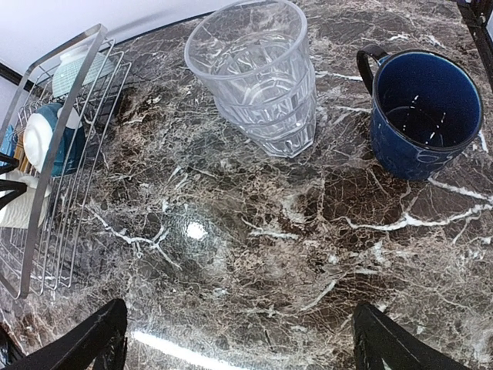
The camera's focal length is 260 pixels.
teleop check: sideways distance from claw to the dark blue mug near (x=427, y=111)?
7.2 in to the right
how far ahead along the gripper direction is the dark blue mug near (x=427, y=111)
6.1 in
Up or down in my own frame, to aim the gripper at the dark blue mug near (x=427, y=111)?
up
